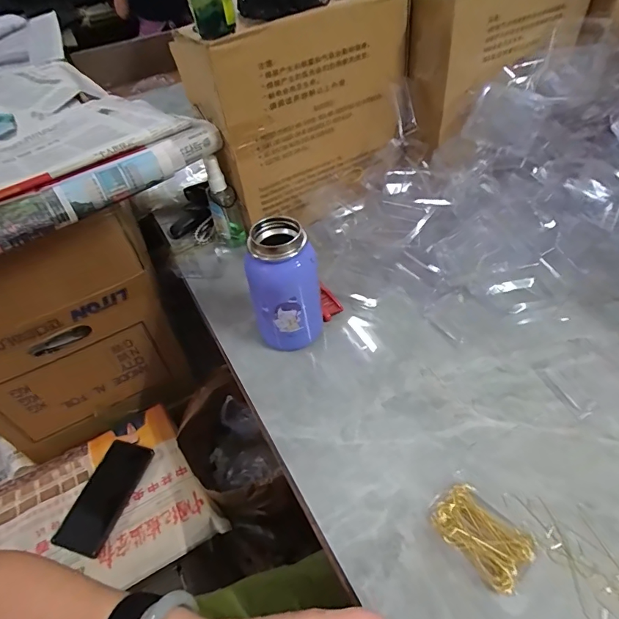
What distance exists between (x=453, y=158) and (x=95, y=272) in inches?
22.00

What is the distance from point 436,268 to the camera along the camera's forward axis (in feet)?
1.72

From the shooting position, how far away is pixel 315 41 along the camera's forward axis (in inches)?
20.27

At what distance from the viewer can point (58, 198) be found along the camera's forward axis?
462 millimetres

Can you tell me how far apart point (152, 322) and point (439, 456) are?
1.730ft

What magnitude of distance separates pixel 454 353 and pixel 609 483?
0.18 metres

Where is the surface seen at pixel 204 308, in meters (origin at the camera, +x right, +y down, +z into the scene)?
(-0.145, -0.002, 0.586)

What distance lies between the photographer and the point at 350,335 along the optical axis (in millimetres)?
504

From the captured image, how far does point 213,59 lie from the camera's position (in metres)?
0.47

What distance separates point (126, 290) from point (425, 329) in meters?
0.46

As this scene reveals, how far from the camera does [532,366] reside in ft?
1.47

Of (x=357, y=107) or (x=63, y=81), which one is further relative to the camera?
(x=63, y=81)

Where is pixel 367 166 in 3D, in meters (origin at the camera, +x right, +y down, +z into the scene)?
(0.090, -0.224, 0.664)

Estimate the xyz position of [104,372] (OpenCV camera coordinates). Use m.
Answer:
(-0.355, 0.110, 0.732)

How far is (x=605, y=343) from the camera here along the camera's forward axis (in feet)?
1.50

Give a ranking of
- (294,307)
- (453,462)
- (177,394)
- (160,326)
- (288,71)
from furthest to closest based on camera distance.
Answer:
(177,394), (160,326), (288,71), (294,307), (453,462)

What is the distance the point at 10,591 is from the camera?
29.9cm

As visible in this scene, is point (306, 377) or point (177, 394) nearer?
point (306, 377)

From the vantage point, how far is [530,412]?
411 millimetres

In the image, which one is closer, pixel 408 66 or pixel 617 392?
pixel 617 392

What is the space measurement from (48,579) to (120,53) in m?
1.44

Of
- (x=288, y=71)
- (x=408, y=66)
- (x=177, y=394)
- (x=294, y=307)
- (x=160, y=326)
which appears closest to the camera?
(x=294, y=307)

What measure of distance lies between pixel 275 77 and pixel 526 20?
36.8cm
